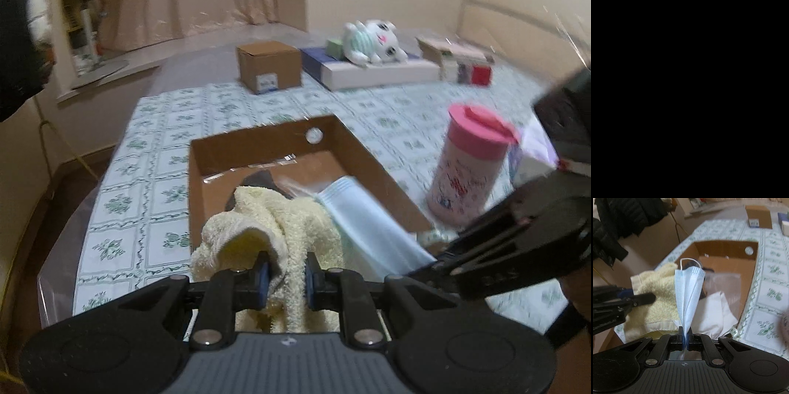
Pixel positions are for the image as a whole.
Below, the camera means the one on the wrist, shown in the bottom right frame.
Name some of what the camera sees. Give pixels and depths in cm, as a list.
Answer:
- light blue pleated face mask [689, 294]: 13.3 cm

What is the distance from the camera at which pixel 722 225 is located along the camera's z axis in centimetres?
54.0

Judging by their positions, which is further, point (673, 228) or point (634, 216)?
point (673, 228)

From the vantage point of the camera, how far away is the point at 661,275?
0.645 feet

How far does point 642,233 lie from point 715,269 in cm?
126.2

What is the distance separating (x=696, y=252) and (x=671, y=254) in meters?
0.171

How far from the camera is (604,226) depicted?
21.14 inches

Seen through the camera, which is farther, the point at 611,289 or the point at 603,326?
the point at 611,289

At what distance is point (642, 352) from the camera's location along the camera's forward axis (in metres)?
0.064

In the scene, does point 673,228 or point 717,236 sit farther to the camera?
point 673,228

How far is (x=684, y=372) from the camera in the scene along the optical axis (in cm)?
4.6

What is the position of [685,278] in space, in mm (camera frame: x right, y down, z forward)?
(-7, -23, 143)

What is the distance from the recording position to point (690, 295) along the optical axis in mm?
134

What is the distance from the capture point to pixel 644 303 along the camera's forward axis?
168 mm

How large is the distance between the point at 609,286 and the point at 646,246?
1298mm

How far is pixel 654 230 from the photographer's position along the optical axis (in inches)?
48.47

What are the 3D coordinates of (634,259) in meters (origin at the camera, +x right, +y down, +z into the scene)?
(-0.667, -0.450, 1.190)

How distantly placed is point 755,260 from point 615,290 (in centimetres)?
34.9
